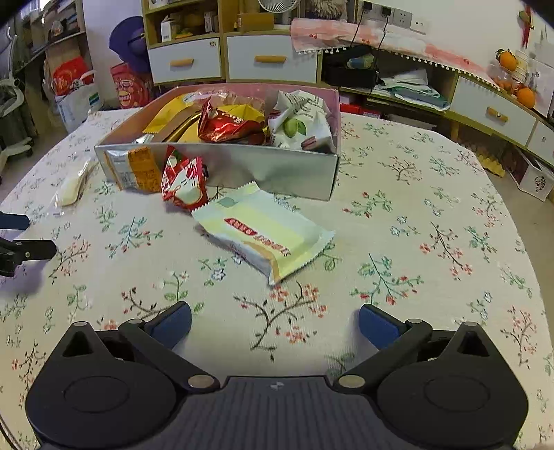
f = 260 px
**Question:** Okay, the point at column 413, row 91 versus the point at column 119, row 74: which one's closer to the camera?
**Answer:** the point at column 413, row 91

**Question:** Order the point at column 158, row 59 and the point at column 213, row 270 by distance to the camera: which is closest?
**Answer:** the point at column 213, row 270

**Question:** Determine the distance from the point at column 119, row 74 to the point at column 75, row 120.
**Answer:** 0.48 m

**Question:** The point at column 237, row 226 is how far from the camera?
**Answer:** 0.18 m

